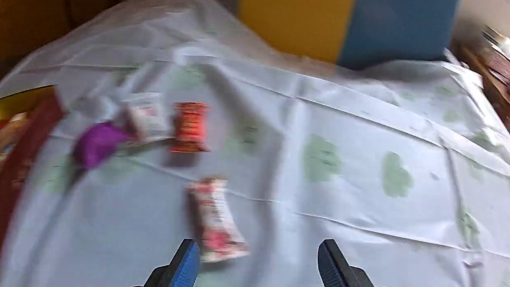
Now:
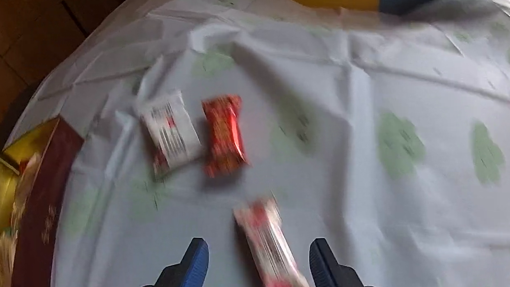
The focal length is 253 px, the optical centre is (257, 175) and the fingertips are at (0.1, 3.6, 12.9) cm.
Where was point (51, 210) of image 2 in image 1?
[26, 163]
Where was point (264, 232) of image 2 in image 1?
[210, 200]
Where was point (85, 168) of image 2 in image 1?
[64, 135]
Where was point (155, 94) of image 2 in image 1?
[139, 90]
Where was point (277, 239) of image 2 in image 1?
[219, 206]
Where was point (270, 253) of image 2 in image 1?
[212, 215]
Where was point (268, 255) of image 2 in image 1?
[210, 216]
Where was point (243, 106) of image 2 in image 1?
[208, 113]
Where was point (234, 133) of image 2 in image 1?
[199, 130]
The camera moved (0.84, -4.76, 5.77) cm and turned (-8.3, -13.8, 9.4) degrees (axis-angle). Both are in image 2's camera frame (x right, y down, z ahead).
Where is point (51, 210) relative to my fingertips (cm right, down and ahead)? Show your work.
In image 1: (26, 163)
Lens distortion: too large to triangulate
Depth by eye ≈ 21.0 cm
Right of the camera ≈ -23.0 cm
Down from the camera ≈ 3.8 cm
From the fingertips = (right, down, depth) − fingertips = (-23.0, 3.8, 21.0) − (0.1, 3.6, 12.9) = (-23.1, 0.2, 8.1) cm
Between the fingers? no
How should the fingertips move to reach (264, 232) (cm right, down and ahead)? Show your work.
In image 1: (210, 200)
Lens distortion: small
Corrected for the turn = (210, 200) rotated by (8.3, 13.8, -9.4) degrees = (273, 165)
Parallax in y = 165 − 232 = -67 px
Pixels from centre = 165 − 175 = -10 px
Depth = (focal length × move down − pixels from centre × move ahead) / parallax = (253 × (-4.76) − (-10) × 5.77) / (-67) = (-1204.28 − (-57.7)) / (-67) = -1146.58 / (-67) = 17.1 cm
Right of the camera = (x − centre x) × depth / focal length = (264 − 257) × 17.1 / 253 = 0.5 cm
Down from the camera = (y − centre y) × depth / focal length = (232 − 175) × 17.1 / 253 = 3.9 cm
From the fingertips = (right, down, depth) − fingertips = (0.5, 3.9, 17.1) − (0.1, 3.6, 12.9) = (0.4, 0.3, 4.2) cm
Between the fingers? no
